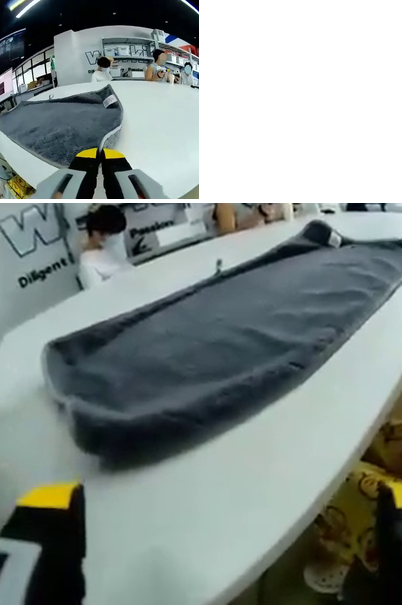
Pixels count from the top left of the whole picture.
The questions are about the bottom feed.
For this image, determine the depth of the white worktop at (265, 479). In millimetres, please. No need to be exact.

163

Tell me: the surface at (184, 549) or the surface at (203, 290), which is nearer the camera?

surface at (184, 549)

Okay, the surface at (172, 489) versus the surface at (118, 413): which one's closer to the camera?

surface at (172, 489)

